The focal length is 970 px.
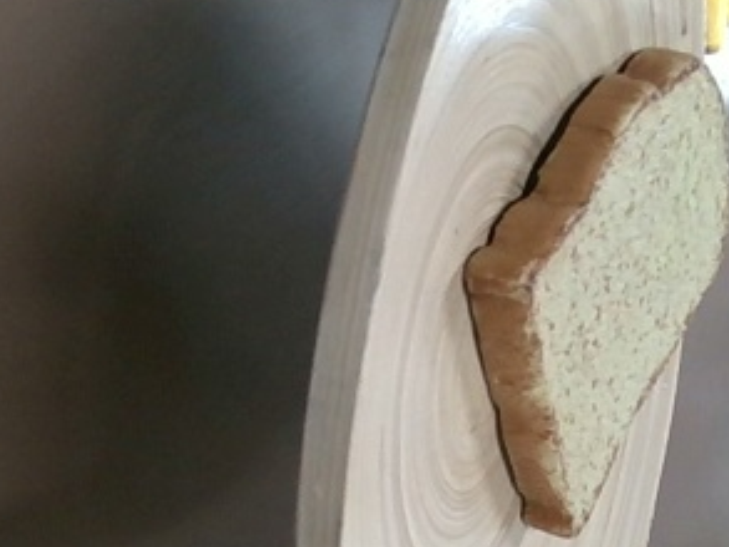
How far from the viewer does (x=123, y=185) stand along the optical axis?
0.264m

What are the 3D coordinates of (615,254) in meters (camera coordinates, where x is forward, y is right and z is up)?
(0.280, 0.073, 0.005)

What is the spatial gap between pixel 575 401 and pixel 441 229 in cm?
8.1

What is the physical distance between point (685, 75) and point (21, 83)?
192mm

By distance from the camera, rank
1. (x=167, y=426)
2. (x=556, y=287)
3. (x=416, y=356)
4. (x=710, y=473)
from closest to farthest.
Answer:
1. (x=416, y=356)
2. (x=556, y=287)
3. (x=167, y=426)
4. (x=710, y=473)

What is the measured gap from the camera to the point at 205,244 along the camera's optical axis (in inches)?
11.46

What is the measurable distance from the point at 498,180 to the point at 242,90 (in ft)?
0.314

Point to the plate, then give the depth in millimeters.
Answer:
[431, 371], 236 millimeters

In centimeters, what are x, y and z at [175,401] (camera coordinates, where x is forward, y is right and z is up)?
(27.8, -5.5, -3.7)

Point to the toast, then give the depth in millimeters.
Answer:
[608, 284], 280 millimeters

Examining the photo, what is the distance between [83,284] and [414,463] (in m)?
0.097

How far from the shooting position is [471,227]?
0.246m

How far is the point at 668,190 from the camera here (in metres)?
0.306

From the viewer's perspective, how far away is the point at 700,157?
32.3 cm

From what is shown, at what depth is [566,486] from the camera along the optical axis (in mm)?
281

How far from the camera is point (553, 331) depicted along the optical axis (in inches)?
10.09

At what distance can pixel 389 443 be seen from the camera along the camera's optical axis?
8.36 inches

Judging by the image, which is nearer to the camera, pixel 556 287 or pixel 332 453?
pixel 332 453

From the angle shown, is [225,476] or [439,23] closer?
[439,23]
